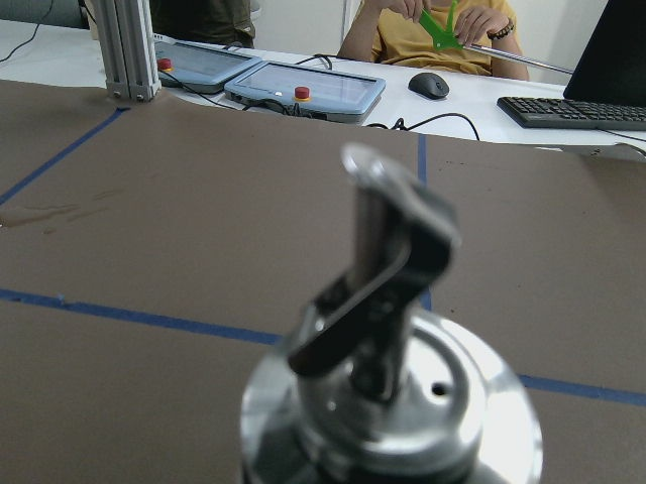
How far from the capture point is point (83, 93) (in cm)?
66.5

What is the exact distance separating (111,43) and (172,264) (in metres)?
0.376

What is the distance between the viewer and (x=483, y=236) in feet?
1.478

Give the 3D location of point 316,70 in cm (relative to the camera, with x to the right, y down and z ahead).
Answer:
(-1.8, -38.9, 106.4)

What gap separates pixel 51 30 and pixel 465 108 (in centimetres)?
113.5

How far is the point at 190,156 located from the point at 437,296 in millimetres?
325

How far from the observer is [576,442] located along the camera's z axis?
0.281 m

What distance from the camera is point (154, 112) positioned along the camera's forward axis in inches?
24.62

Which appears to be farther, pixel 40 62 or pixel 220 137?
pixel 40 62

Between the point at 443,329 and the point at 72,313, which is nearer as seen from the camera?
the point at 443,329

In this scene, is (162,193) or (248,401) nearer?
(248,401)

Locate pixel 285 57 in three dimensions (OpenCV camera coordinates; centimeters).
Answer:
(-10.0, -46.6, 119.0)

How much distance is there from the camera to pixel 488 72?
1.294m

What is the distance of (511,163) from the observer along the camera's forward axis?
585 mm

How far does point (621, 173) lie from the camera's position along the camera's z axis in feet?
1.921

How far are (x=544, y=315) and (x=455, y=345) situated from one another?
0.707 feet

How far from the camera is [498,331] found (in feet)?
1.147

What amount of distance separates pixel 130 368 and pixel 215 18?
1.502m

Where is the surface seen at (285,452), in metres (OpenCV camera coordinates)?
(-0.014, 0.076, 0.167)

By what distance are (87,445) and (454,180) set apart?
1.432 feet

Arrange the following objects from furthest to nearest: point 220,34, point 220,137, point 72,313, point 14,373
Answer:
point 220,34, point 220,137, point 72,313, point 14,373

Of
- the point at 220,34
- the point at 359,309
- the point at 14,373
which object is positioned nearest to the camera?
the point at 359,309

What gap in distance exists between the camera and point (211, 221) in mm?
436
